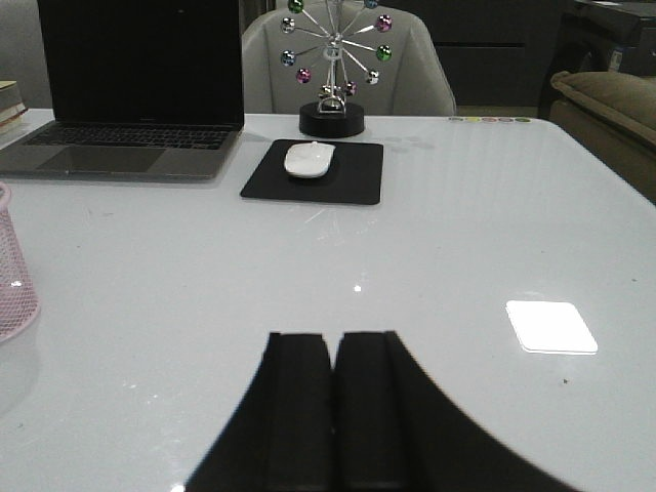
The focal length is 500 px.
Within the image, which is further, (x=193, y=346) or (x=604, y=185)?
(x=604, y=185)

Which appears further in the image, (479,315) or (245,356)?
(479,315)

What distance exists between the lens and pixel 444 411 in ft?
0.274

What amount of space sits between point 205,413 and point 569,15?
2.155 metres

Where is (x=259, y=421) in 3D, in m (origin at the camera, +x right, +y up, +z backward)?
(-0.011, -0.031, -0.083)

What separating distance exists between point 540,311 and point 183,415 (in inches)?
11.03

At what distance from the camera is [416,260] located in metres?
0.470

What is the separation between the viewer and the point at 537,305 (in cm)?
41.3

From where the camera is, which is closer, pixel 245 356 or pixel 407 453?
pixel 407 453

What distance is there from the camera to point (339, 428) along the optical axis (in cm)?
8.8

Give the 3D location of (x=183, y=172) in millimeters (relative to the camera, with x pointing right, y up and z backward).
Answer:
(-174, 76, -623)

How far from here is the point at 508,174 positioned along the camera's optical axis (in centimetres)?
65.3

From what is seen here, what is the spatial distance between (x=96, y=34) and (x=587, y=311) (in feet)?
2.431

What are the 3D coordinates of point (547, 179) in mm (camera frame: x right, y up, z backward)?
(281, 69, -641)

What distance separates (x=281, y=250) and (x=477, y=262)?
0.601 ft

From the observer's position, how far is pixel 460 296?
0.421 metres

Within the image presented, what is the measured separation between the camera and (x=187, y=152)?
2.237ft

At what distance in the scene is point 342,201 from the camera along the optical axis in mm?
576

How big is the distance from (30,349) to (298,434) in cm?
34.8

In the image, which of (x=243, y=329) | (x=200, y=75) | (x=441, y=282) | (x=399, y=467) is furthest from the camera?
(x=200, y=75)

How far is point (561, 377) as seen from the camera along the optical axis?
0.344 meters

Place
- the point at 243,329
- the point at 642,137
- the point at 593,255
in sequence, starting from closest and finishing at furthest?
the point at 243,329 → the point at 593,255 → the point at 642,137

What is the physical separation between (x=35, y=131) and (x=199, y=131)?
0.777ft
